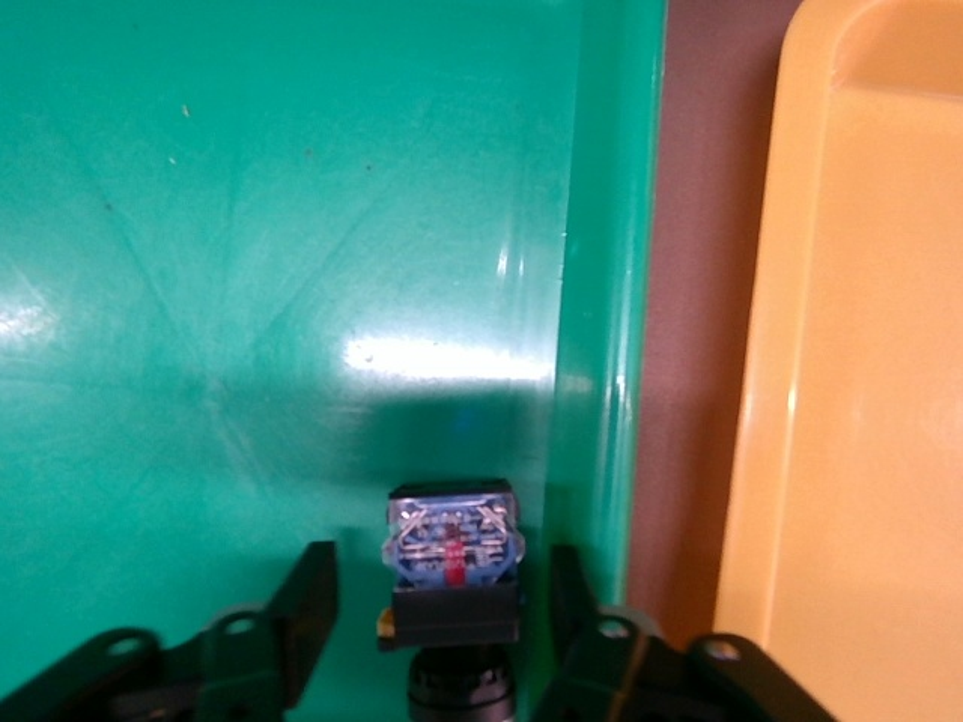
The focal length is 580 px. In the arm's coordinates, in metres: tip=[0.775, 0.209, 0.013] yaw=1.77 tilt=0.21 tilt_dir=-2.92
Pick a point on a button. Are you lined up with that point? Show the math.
Button: at (452, 549)
Where the gripper would land: (447, 575)
Error right in the image ≈ 0.002 m
Error up in the image ≈ 0.011 m
Image right, in the arm's axes = (cos(yaw), sin(yaw)) = (cos(1.77), sin(1.77)) = (-0.198, 0.980)
Image up, in the arm's axes = (-sin(yaw), cos(yaw)) = (-0.980, -0.198)
Move = error right × image right + error up × image up = 0.002 × (-0.198, 0.980) + 0.011 × (-0.980, -0.198) = (-0.011, 0.000) m
Target = tip + move = (0.775, 0.209) + (-0.011, 0.000) = (0.764, 0.209) m
Length of the move = √((-0.011)² + 0.000²) = 0.011 m
Lined up (within 0.02 m)? 0.011 < 0.02, so yes
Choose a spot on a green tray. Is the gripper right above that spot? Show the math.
Green tray: at (226, 301)
Where the gripper would land: (447, 575)
Error right in the image ≈ -0.069 m
Error up in the image ≈ 0.081 m
Image right, in the arm's axes = (cos(yaw), sin(yaw)) = (cos(1.77), sin(1.77)) = (-0.198, 0.980)
Image up, in the arm's axes = (-sin(yaw), cos(yaw)) = (-0.980, -0.198)
Move = error right × image right + error up × image up = -0.069 × (-0.198, 0.980) + 0.081 × (-0.980, -0.198) = (-0.066, -0.084) m
Target = tip + move = (0.775, 0.209) + (-0.066, -0.084) = (0.709, 0.125) m
Length of the move = √((-0.066)² + (-0.084)²) = 0.107 m
Lined up (within 0.02 m)? 0.107 ≥ 0.02, so no
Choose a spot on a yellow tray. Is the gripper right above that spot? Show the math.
Yellow tray: at (858, 378)
Where the gripper would land: (447, 575)
Error right in the image ≈ 0.129 m
Error up in the image ≈ 0.056 m
Image right, in the arm's axes = (cos(yaw), sin(yaw)) = (cos(1.77), sin(1.77)) = (-0.198, 0.980)
Image up, in the arm's axes = (-sin(yaw), cos(yaw)) = (-0.980, -0.198)
Move = error right × image right + error up × image up = 0.129 × (-0.198, 0.980) + 0.056 × (-0.980, -0.198) = (-0.080, 0.115) m
Target = tip + move = (0.775, 0.209) + (-0.080, 0.115) = (0.695, 0.324) m
Length of the move = √((-0.080)² + 0.115²) = 0.140 m
Lined up (within 0.02 m)? 0.140 ≥ 0.02, so no
